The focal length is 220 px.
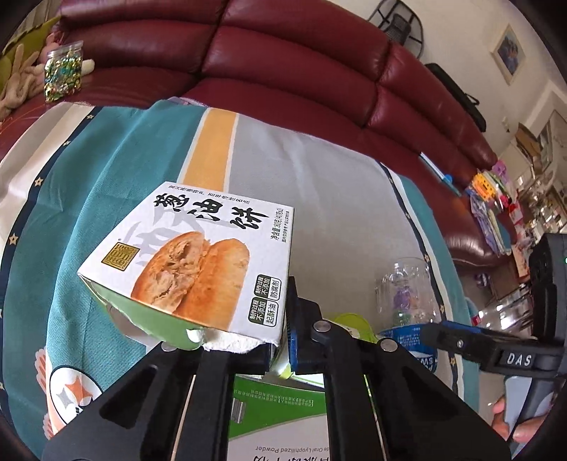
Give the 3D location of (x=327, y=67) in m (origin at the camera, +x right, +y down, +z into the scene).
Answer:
(0.192, -0.630, 0.655)

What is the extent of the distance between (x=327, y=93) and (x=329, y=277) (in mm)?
762

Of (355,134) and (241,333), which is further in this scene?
(355,134)

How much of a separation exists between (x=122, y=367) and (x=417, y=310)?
24.1 centimetres

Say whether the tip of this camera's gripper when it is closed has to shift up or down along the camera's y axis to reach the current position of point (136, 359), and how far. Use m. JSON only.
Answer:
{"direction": "down", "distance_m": 0.057}

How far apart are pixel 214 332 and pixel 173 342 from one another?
0.063 feet

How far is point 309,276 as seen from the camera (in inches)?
8.16

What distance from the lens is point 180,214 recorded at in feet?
0.362

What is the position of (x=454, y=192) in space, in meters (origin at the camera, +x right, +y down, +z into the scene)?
(0.912, -0.199, 0.842)

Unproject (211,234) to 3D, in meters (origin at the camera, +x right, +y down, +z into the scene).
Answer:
(-0.032, 0.002, 0.102)

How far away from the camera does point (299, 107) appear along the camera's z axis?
0.625m

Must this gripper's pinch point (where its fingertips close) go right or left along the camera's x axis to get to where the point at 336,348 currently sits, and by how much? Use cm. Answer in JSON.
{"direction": "right", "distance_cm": 2.0}

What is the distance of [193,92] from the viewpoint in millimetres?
468

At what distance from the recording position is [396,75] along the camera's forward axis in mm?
704

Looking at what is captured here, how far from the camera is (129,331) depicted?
0.084 meters

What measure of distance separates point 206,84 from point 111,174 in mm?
509

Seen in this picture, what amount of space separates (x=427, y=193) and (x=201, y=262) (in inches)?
32.05

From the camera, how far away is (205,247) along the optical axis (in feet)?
0.313

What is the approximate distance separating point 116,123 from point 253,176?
0.902 feet

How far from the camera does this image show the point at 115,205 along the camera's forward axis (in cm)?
16.7

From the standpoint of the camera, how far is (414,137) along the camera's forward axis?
864mm

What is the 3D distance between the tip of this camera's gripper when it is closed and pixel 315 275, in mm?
89

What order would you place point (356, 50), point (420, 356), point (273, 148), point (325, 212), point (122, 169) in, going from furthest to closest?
1. point (356, 50)
2. point (273, 148)
3. point (325, 212)
4. point (122, 169)
5. point (420, 356)

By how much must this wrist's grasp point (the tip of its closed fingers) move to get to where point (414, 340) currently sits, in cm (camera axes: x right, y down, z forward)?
(11.4, 5.6, 0.8)

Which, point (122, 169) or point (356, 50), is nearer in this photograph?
point (122, 169)

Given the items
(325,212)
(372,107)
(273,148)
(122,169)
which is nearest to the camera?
(122,169)
